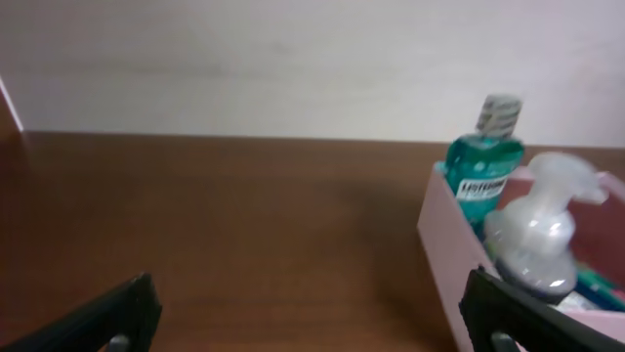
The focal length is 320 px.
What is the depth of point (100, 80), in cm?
57.6
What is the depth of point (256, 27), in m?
0.53
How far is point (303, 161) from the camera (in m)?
0.55
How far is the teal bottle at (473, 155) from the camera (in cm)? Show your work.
Actual size ≈ 6.4 cm
Edge pixels: (451, 145), (508, 173)
Size in pixels = sqrt((508 - 451)^2 + (173 - 145)^2) = 64 px
Distance from the camera = focal length * actual size / size in pixels = 320 * 6.4 / 64 = 32.0 cm
